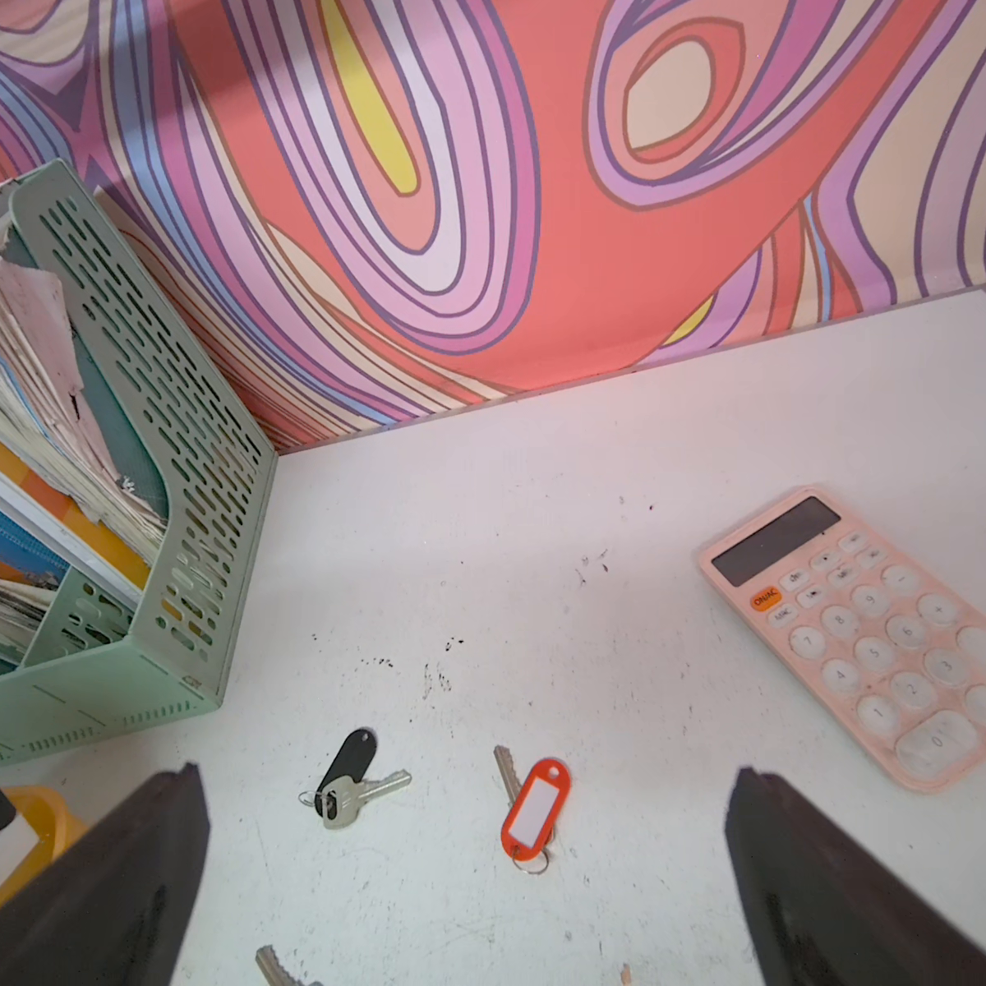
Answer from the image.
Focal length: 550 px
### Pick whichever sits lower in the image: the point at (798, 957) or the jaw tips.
In the image, the point at (798, 957) appears lower than the jaw tips.

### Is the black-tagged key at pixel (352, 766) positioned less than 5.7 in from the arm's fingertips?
No.

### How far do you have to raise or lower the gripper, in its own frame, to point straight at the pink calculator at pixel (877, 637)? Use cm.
The TCP, moving up or down in gripper coordinates to center on the pink calculator at pixel (877, 637), needs to go 9.9 cm down.

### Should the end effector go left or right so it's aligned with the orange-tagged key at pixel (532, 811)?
Aligning the TCP with the orange-tagged key at pixel (532, 811) requires a shift to the right.

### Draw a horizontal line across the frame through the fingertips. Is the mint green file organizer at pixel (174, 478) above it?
Yes.

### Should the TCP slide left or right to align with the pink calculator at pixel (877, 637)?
Horizontally, the pink calculator at pixel (877, 637) is offset from the gripper to the right.

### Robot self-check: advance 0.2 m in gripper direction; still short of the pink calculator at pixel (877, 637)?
No.

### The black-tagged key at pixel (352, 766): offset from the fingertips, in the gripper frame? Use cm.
The TCP reaches the black-tagged key at pixel (352, 766) after a tool-frame translation of 7.6 cm left, 19.8 cm down and 16.6 cm forward.

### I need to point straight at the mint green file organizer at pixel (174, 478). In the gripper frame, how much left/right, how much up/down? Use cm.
To line the gripper up with the mint green file organizer at pixel (174, 478) in its own frame, it should move 22.8 cm left and 8.8 cm down.

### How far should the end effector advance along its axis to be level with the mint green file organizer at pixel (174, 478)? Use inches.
Ignoring sideways offset, the mint green file organizer at pixel (174, 478) is ahead of the fingertips along the gripper's pointing direction by 12.2 in.

